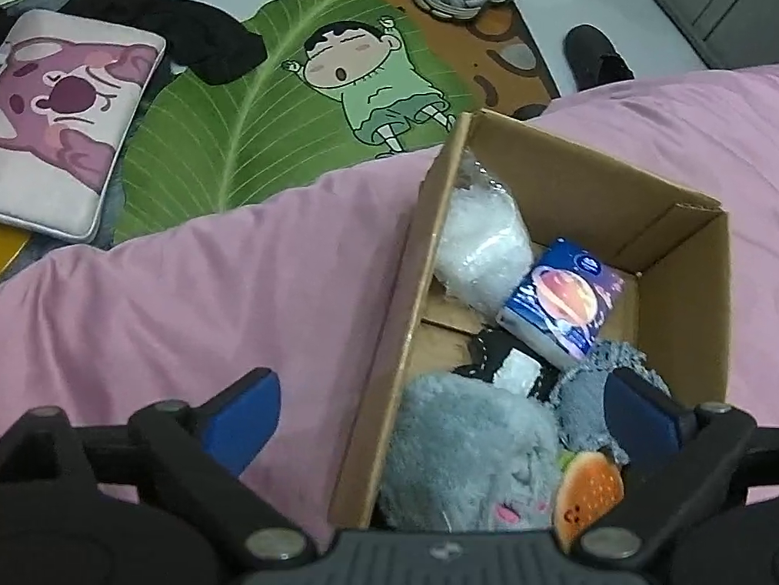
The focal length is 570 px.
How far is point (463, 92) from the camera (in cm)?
99.5
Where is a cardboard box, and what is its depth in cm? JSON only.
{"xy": [657, 231], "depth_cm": 30.9}
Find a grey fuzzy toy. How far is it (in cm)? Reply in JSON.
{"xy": [473, 450], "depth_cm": 20.3}
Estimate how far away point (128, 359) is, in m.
0.242
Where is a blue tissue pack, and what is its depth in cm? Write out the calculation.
Location: (558, 308)
Opposite edges: (526, 275), (599, 329)
Apparent span = sqrt((599 - 526)**2 + (329 - 275)**2) = 91 px
Physical span ~ 5.0 cm
Distance = focal length * physical span / apparent span = 570 * 5.0 / 91 = 31.3 cm
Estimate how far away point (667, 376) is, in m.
0.284
